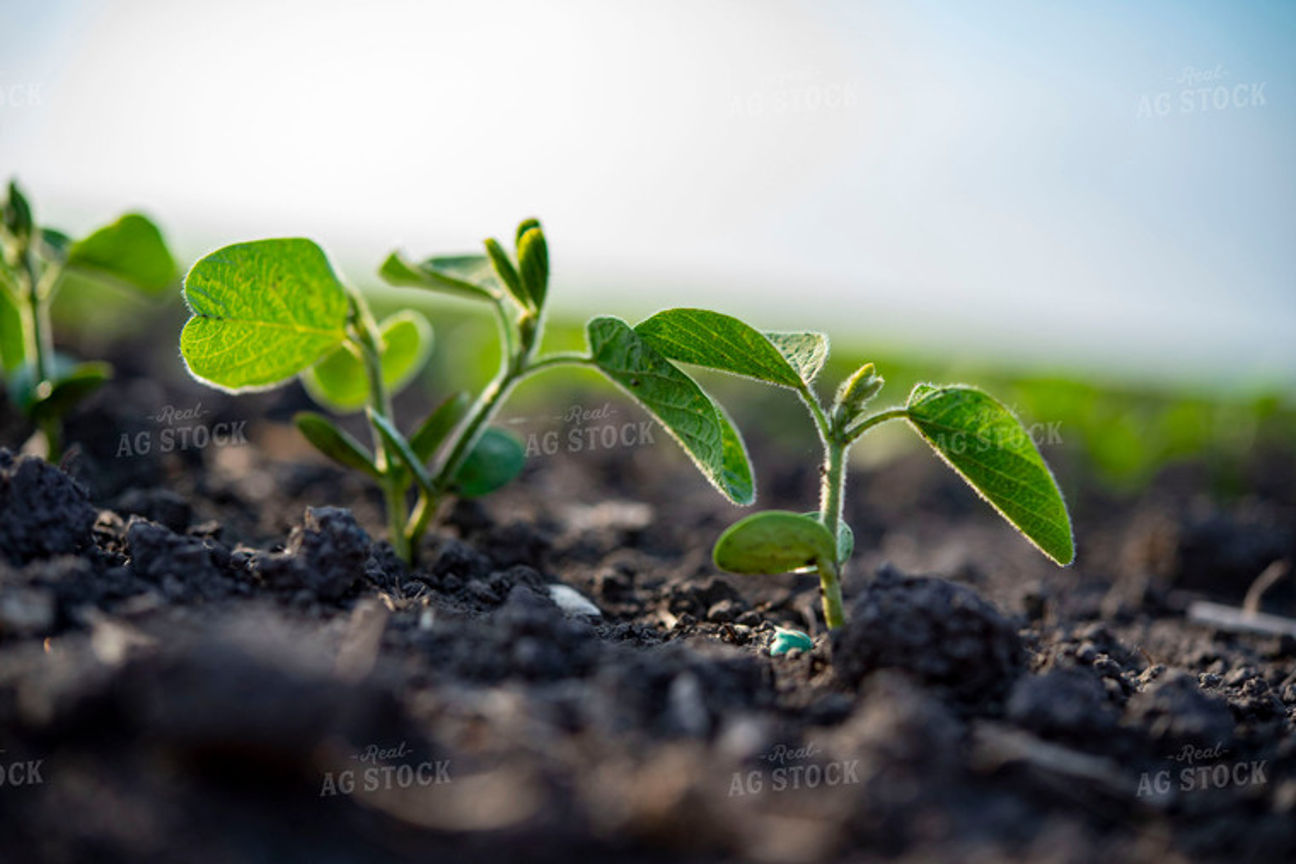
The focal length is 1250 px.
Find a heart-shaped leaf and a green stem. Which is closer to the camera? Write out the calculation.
Heart-shaped leaf: at (674, 406), depth ≈ 19.8 cm
Green stem: at (379, 442), depth ≈ 22.2 cm
Depths: 19.8 < 22.2
Answer: heart-shaped leaf
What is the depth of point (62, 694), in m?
0.14
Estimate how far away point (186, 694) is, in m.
0.14
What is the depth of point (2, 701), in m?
0.14
